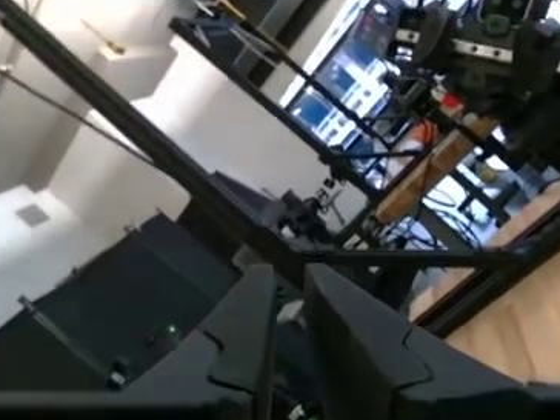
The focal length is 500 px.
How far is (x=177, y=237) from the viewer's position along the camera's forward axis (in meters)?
3.666

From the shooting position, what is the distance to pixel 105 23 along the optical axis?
3.572 metres

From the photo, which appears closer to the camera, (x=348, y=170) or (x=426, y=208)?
(x=426, y=208)

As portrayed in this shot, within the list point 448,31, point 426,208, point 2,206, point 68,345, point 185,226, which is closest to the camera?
point 448,31

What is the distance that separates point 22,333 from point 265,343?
277.4 cm

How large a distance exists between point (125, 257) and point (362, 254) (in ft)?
9.200

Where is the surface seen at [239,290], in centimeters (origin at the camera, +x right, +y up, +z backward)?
(-0.7, -1.4, -9.1)

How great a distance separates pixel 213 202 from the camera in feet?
2.397

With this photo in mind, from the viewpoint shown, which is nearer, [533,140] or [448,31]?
[448,31]

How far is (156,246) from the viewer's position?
3.485 meters

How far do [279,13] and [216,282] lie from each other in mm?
2566

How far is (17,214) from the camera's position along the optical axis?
13.862 ft

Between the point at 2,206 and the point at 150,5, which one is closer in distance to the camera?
the point at 150,5

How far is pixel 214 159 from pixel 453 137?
10.326ft

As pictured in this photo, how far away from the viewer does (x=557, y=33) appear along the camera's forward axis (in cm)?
43.5

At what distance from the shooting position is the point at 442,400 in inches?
2.13

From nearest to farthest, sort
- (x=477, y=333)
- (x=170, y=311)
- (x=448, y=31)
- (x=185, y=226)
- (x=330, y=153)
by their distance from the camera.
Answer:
(x=448, y=31) < (x=477, y=333) < (x=330, y=153) < (x=170, y=311) < (x=185, y=226)

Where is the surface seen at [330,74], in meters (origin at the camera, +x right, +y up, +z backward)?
(0.453, 1.246, -4.651)

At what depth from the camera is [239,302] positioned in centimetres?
8.4

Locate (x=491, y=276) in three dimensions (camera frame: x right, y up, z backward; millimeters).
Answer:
(285, -89, -696)

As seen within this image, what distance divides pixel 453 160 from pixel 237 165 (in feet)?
9.926

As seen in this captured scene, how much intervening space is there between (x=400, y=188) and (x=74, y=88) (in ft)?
4.278

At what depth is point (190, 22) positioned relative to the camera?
225.3 centimetres
